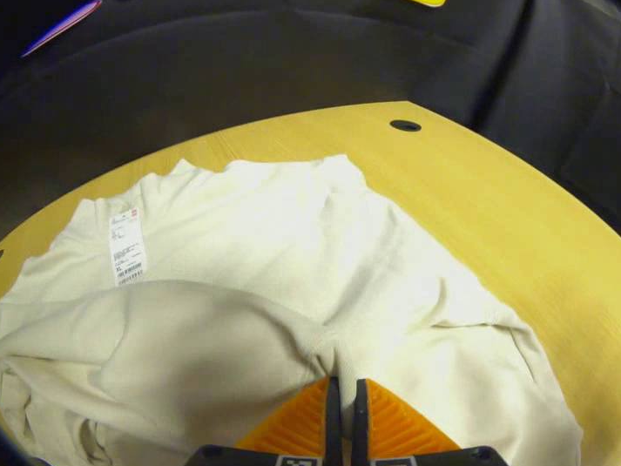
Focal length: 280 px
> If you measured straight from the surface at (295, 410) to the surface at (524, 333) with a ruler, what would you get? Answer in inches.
6.7
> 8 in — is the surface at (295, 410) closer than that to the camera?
yep
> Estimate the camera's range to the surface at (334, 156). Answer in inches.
12.2
